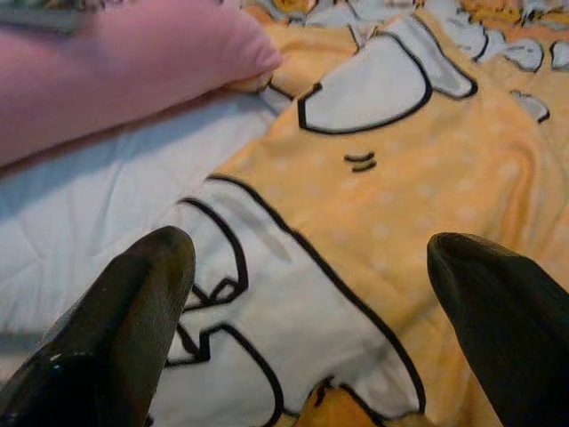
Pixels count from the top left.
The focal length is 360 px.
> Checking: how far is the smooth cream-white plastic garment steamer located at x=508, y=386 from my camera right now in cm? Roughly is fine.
Not in the image
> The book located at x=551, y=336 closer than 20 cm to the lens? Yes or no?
Not visible
> Distance of the surface at x=290, y=121 from camera < 70 cm? Yes or no?
Yes
> At which pixel can you see the blanket, and how far away, in cm?
x=373, y=205, 25 cm
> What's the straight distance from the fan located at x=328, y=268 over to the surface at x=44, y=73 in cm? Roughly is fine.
Not in frame
> Give me the depth of the surface at x=500, y=296. Give it in cm. Roughly is fine.
7
